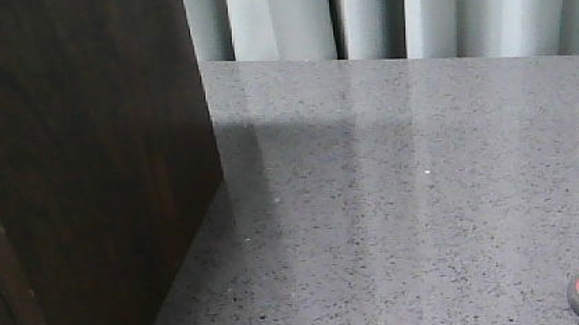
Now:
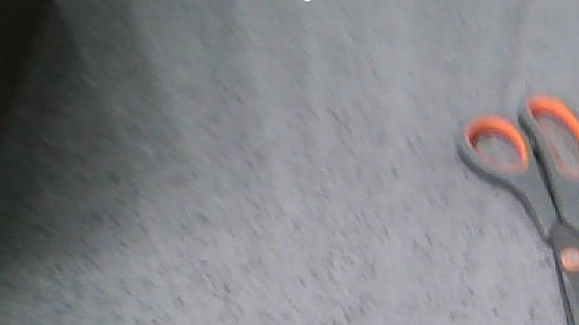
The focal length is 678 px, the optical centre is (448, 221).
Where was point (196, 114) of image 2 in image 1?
[334, 267]
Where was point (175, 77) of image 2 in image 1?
[319, 237]
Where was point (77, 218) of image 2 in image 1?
out of view
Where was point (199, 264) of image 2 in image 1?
out of view
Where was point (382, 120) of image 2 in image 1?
[498, 274]
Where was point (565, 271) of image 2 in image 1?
out of view
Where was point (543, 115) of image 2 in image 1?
out of view
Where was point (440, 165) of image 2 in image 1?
[553, 315]
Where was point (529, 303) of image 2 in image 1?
out of view
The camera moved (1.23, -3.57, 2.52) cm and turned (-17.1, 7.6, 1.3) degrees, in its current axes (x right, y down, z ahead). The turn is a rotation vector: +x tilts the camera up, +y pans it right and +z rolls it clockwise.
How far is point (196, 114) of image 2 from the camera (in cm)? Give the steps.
Match in image 1: (334, 267)
Lens distortion: small
Corrected for the turn = (334, 267) rotated by (17.1, -7.6, -1.3) degrees = (233, 63)
Shift in y = 63 − 114 = -51 px
Pixels from centre = 63 − 221 = -158 px
Depth = (focal length × move down − pixels from centre × move ahead) ÷ shift = (678 × (-3.57) − (-158) × 2.52) ÷ (-51) = (-2420.46 − (-398.16)) ÷ (-51) = -2022.3 ÷ (-51) = 39.7 cm
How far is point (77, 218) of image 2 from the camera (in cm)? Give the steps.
Match in image 1: out of view, so can't triangulate
Depth ≈ 34.1 cm
